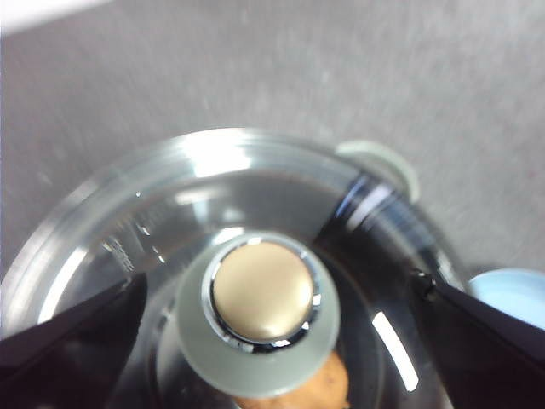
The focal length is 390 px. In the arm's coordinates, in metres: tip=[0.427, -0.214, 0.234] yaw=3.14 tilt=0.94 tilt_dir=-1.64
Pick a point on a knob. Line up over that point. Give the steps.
Knob: at (260, 315)
Spot straight below the gripper: (274, 302)
Gap right in the picture ~ -0.005 m
Gap up in the picture ~ -0.005 m
Picture right, in the arm's axes = (cos(yaw), sin(yaw)) = (cos(3.14), sin(3.14)) = (-1.000, 0.002)
Picture up, in the arm's axes = (-sin(yaw), cos(yaw)) = (-0.002, -1.000)
Move = gap right * picture right + gap up * picture up = -0.005 * (-1.000, 0.002) + (-0.005) * (-0.002, -1.000) = (0.005, 0.005) m
New position = tip + move = (0.427, -0.214) + (0.005, 0.005) = (0.432, -0.209) m
Length of the move = sqrt(0.005**2 + 0.005**2) = 0.007 m
Lined up already (within 0.02 m)? 0.007 < 0.02, so yes
